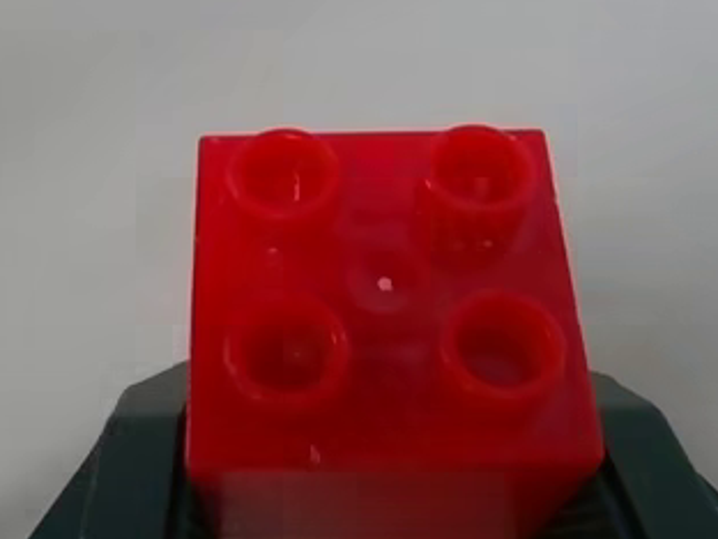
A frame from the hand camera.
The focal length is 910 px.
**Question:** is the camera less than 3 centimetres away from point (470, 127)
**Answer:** nope

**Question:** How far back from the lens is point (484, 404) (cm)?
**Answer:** The camera is 6.9 centimetres from point (484, 404).

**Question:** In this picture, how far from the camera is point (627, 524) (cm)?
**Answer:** 6.8 centimetres from the camera.

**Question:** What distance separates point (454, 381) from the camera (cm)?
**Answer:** It's 6.9 centimetres away.

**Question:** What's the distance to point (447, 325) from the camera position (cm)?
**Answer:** 7.1 centimetres, roughly.

